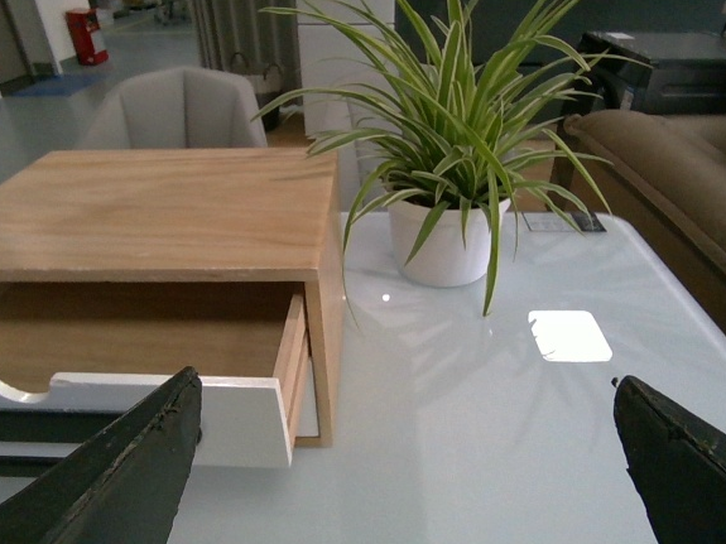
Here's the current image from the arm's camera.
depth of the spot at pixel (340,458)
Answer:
491 millimeters
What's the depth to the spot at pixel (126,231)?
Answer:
428 millimeters
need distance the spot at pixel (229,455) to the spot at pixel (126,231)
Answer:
215 millimeters
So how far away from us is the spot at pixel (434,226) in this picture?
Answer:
646 millimeters
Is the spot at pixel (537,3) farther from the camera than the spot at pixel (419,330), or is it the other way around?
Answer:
the spot at pixel (419,330)
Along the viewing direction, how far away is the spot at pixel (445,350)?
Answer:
624 millimeters
